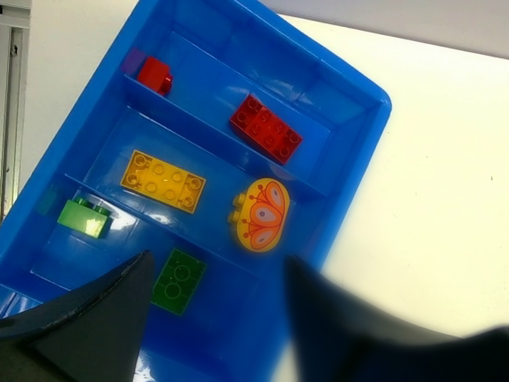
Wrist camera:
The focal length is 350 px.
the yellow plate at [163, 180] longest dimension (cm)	6.5
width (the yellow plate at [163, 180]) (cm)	3.2
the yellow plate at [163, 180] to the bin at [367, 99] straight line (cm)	17.7
